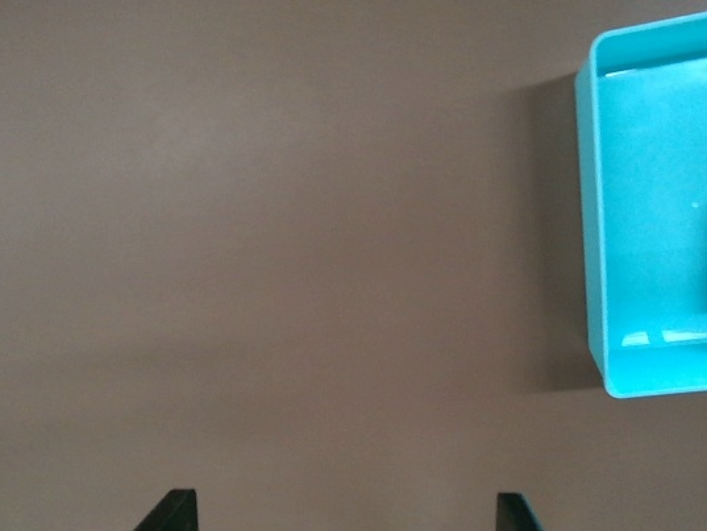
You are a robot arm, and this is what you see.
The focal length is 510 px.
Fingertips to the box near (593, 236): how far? approx. 407mm
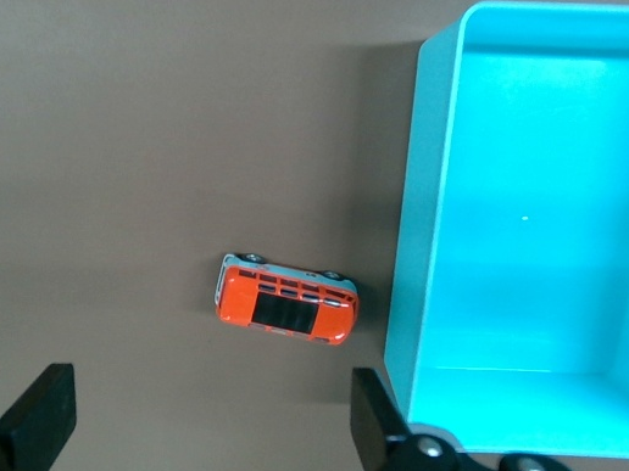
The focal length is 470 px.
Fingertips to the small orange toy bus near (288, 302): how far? approx. 220mm
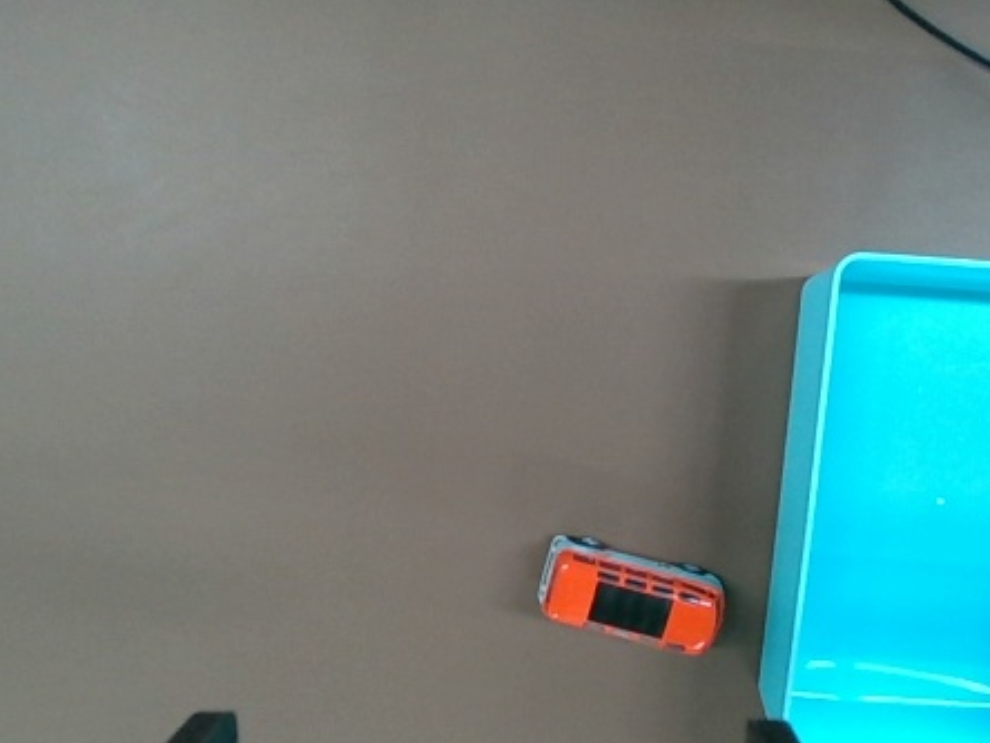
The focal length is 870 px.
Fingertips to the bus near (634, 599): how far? approx. 401mm
